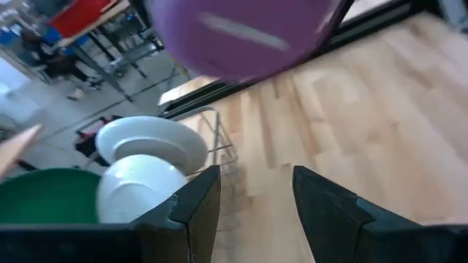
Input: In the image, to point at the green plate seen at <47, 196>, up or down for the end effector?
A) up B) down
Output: B)
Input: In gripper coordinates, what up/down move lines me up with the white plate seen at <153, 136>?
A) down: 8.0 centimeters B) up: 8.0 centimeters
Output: A)
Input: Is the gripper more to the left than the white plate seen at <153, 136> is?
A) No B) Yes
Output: A)
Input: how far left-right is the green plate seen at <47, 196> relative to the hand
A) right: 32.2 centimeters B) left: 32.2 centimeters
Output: B)
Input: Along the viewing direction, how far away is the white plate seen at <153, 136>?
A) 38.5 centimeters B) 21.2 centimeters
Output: A)
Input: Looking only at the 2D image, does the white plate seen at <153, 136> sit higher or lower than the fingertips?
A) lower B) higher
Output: B)
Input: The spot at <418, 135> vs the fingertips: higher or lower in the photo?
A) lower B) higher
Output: B)
